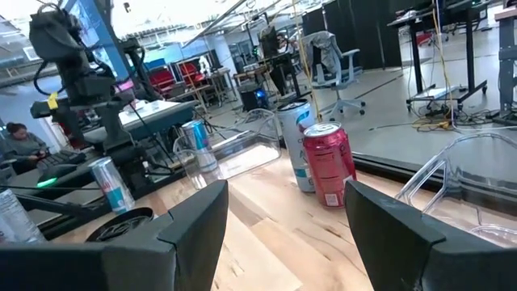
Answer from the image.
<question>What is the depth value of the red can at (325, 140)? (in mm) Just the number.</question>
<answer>361</answer>
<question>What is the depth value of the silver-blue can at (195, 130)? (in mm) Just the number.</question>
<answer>596</answer>
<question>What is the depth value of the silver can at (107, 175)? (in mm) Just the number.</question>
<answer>605</answer>
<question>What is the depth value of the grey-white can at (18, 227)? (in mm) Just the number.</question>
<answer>521</answer>
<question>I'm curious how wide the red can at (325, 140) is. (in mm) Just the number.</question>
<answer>60</answer>
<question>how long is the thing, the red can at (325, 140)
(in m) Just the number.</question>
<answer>0.128</answer>
